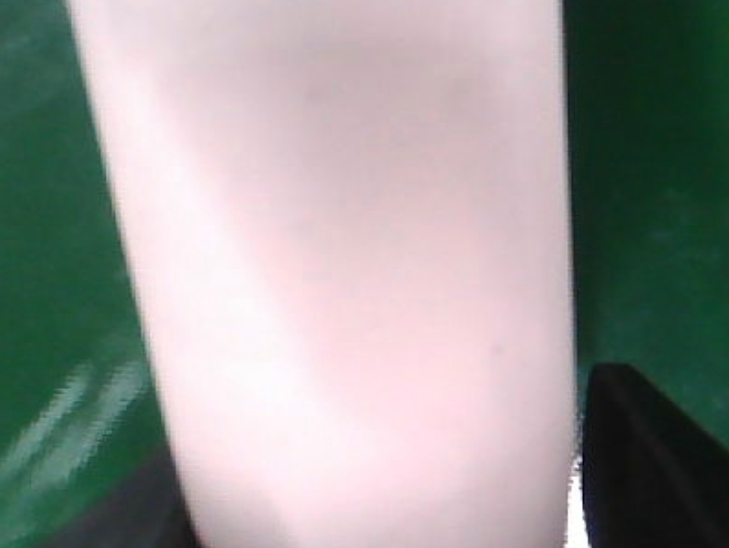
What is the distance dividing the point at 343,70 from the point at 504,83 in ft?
0.051

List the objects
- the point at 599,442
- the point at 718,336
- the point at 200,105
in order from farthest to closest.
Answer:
the point at 718,336
the point at 599,442
the point at 200,105

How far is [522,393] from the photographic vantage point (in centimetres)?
9.2

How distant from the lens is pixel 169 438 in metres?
0.101

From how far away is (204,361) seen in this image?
0.089 meters

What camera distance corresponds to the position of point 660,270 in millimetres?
140

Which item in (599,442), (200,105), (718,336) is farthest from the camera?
(718,336)

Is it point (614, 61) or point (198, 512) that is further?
point (614, 61)

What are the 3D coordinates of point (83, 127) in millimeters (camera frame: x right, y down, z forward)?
(-41, -22, 135)

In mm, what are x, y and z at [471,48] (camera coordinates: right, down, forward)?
(9, -20, 78)

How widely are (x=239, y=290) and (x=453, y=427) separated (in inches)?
0.97

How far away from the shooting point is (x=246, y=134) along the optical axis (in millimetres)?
78

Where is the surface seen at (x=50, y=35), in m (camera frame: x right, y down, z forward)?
(-0.044, -0.034, 0.129)

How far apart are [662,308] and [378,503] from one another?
0.239ft

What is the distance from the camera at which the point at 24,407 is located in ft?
0.530

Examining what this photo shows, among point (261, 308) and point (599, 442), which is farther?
point (599, 442)

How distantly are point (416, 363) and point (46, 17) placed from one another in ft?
0.258

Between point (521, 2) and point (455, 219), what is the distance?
2.1 cm

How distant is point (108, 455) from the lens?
16.4 centimetres

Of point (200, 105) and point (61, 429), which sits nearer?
point (200, 105)

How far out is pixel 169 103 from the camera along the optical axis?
0.080 meters

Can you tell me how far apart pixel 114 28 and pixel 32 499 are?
0.114 meters

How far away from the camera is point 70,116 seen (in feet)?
0.442
